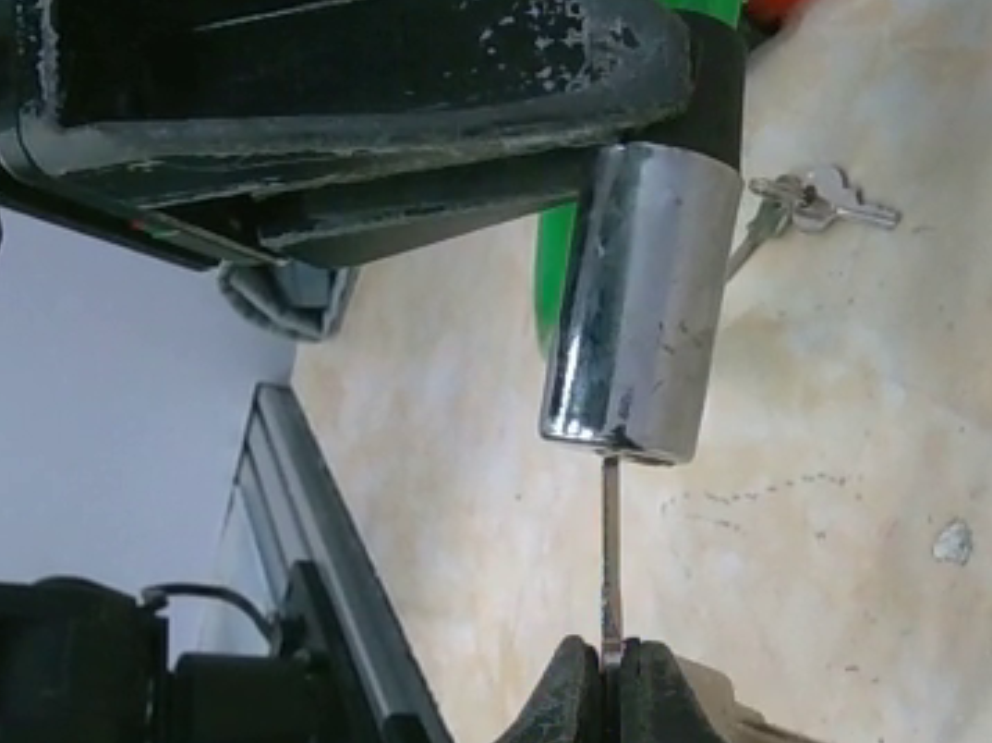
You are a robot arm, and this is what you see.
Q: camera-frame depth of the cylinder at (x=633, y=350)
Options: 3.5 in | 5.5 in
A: 5.5 in
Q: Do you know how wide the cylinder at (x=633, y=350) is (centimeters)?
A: 2.0 cm
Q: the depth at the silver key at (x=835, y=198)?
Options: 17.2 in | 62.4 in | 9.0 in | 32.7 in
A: 9.0 in
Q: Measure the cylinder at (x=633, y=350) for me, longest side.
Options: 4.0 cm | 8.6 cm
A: 4.0 cm
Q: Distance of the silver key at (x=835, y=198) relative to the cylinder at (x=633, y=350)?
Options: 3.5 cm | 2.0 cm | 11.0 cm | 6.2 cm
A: 11.0 cm
